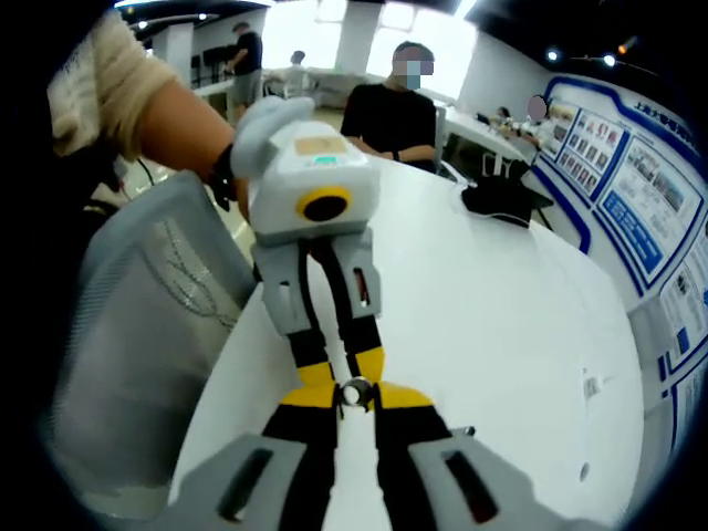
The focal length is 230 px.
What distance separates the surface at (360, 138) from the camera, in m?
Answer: It's about 1.003m away.
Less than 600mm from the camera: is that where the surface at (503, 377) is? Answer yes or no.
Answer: yes
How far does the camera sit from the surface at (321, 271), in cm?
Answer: The camera is 30.2cm from the surface at (321, 271).
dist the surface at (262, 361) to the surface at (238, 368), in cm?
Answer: Looks like 2.8cm.
